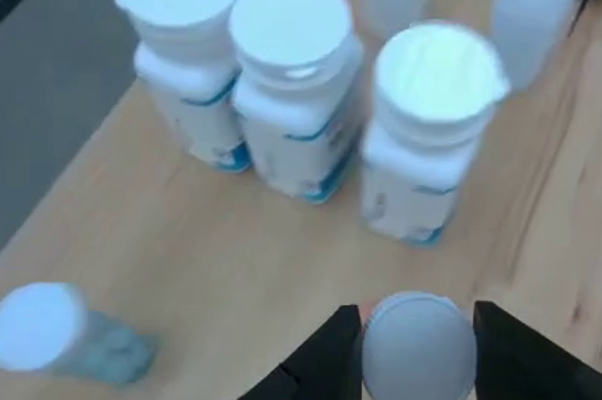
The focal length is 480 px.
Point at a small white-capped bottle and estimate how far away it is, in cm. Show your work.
Position in the image: (417, 350)
Edges: (362, 357), (476, 357)
Apparent size = 476 - 362 = 114 px
True size ≈ 2.3 cm
Distance = focal length × true size / apparent size = 480 × 2.3 / 114 = 9.7 cm
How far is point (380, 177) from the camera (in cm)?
16.9
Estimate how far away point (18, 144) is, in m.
1.093
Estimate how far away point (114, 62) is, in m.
1.181
